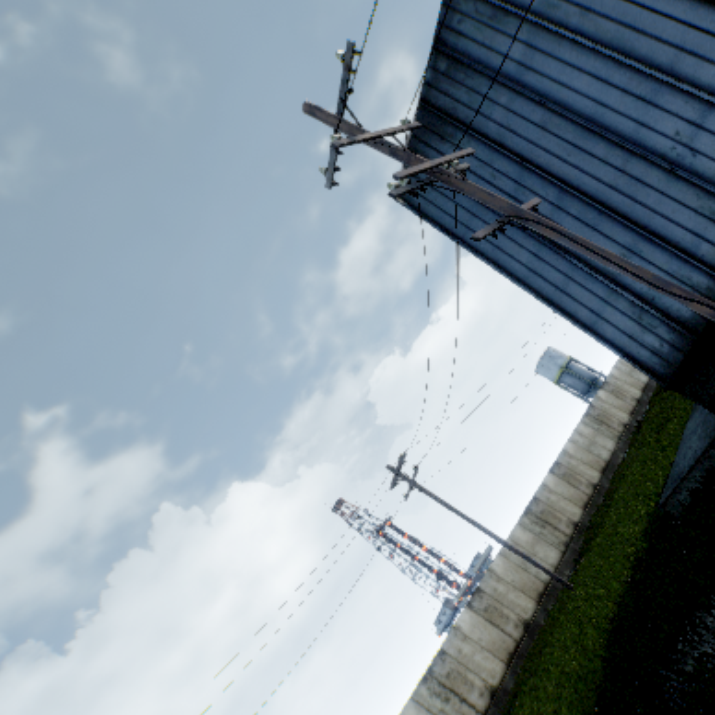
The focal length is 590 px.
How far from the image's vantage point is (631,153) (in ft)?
40.2

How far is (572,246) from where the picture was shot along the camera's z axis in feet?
26.7

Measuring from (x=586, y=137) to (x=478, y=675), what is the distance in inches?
855

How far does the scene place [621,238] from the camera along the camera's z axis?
12955 millimetres

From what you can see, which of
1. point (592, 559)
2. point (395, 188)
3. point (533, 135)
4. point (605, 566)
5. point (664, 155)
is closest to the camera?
point (395, 188)

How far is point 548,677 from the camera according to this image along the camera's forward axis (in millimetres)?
17917

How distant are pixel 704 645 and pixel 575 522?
2441cm

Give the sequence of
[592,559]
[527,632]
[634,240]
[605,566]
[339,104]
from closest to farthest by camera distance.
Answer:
[339,104]
[634,240]
[605,566]
[592,559]
[527,632]

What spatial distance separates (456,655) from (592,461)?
53.5ft

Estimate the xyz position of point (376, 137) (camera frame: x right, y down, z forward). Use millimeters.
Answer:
(369, -3410, 9328)

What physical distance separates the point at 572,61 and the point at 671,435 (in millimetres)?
15092

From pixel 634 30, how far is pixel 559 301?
6.16 metres

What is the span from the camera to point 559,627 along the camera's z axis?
2059 centimetres

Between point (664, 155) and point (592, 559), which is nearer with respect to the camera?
point (664, 155)

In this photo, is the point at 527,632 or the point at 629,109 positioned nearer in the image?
the point at 629,109

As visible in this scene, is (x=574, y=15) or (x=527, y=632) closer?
(x=574, y=15)

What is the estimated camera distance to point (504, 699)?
23.5m

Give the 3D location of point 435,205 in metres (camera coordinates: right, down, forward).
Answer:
(2.37, -4.38, 17.03)

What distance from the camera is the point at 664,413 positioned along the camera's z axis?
27.6 metres

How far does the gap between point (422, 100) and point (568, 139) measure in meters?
4.69

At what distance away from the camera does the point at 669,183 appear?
1179cm

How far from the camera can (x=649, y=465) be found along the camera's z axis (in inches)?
881

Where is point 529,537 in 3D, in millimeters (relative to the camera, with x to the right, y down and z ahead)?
(9298, 9611, 30167)
